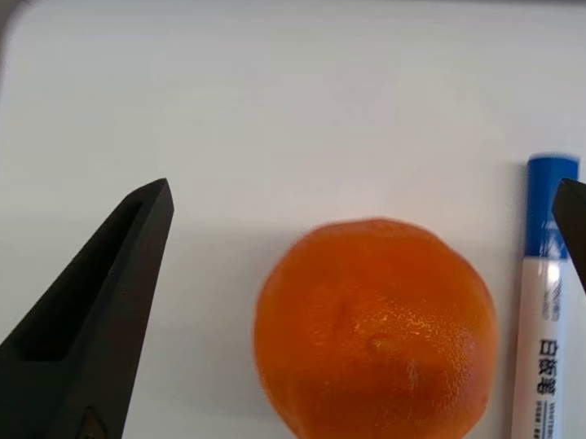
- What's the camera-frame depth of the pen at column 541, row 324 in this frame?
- Approximately 183 millimetres
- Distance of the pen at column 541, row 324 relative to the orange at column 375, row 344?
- Approximately 83 millimetres
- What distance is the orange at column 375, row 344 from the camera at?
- Approximately 136 millimetres
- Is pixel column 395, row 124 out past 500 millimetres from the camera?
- No
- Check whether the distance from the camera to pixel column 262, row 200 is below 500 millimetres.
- Yes
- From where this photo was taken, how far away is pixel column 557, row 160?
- Approximately 190 millimetres
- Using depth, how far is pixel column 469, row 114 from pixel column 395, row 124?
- Approximately 30 millimetres
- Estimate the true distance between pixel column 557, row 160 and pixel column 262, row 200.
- Approximately 117 millimetres
